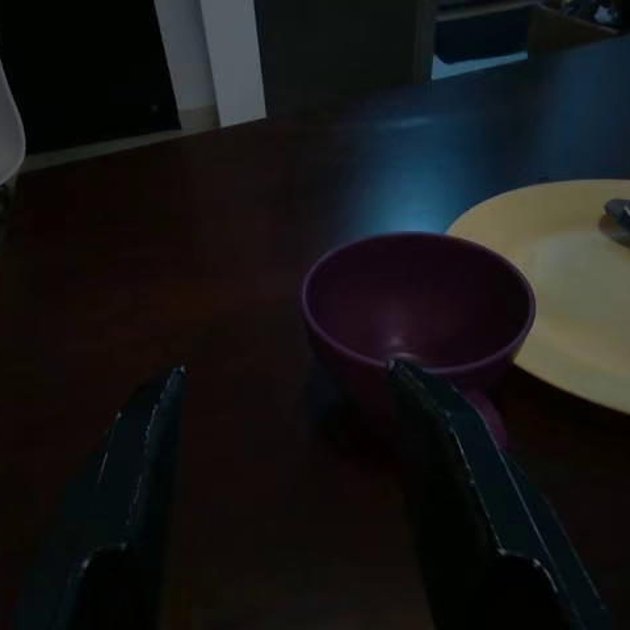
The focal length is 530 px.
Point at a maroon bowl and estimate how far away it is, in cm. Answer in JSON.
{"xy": [436, 301], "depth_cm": 27.1}
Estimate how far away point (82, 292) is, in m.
0.378
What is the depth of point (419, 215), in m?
0.394
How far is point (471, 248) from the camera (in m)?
0.254
